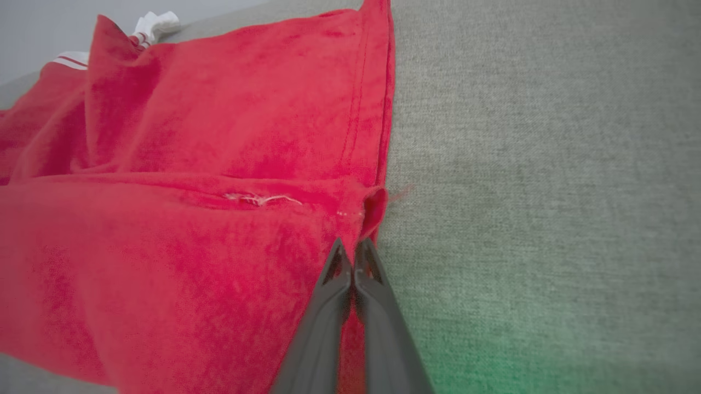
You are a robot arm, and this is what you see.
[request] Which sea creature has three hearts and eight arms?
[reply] An octopus has three hearts and eight arms.
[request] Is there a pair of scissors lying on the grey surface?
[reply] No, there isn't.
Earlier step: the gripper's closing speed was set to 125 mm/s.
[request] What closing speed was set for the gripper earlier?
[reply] 125 mm/s
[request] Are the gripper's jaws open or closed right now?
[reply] The gripper looks closed, with its tips together.
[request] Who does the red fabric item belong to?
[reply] Can't tell from the photo.
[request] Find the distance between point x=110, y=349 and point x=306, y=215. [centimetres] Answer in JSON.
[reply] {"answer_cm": 10}
